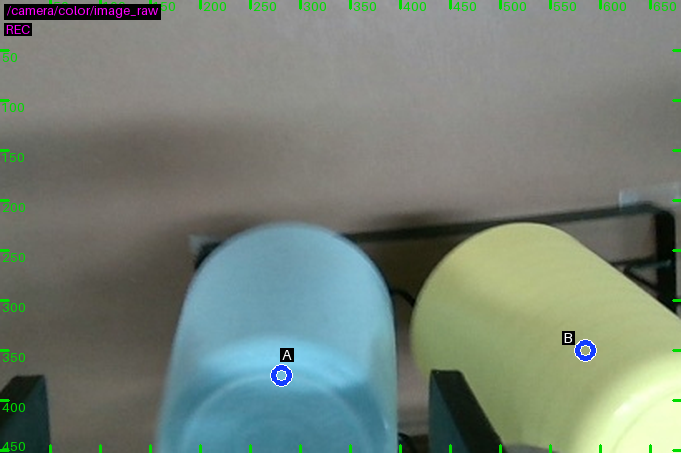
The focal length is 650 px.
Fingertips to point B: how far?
The fingertips are 87mm from point B.

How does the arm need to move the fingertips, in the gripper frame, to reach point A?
You'd move 10mm right, 7mm up and 10mm back.

